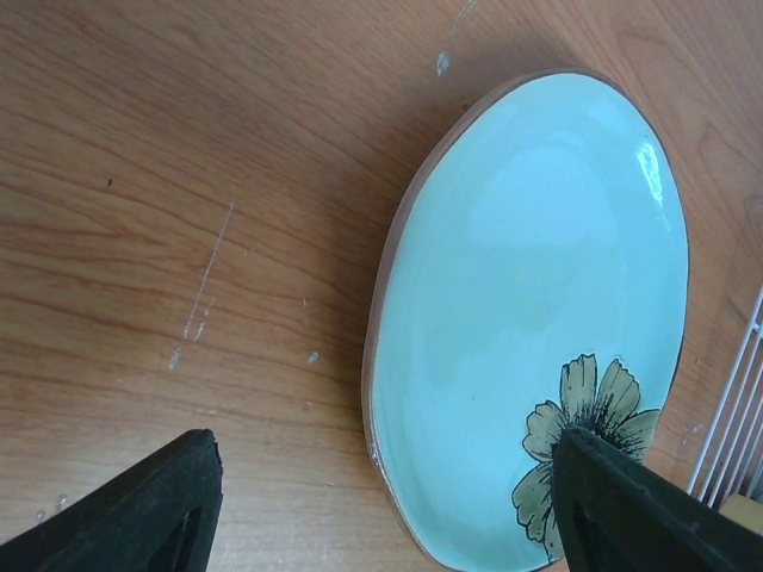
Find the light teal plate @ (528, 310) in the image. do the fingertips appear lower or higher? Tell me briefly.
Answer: The fingertips are lower in the image.
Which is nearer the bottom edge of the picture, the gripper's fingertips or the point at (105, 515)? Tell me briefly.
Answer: The point at (105, 515) is nearer the bottom of the picture than the gripper's fingertips.
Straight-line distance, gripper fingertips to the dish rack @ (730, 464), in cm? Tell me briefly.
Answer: Roughly 41.8 cm.
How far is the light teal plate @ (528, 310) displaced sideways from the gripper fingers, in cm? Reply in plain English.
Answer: 6.0 cm to the right to line up with the light teal plate @ (528, 310).
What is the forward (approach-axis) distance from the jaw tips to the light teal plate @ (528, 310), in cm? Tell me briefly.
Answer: Estimated 9.9 cm.
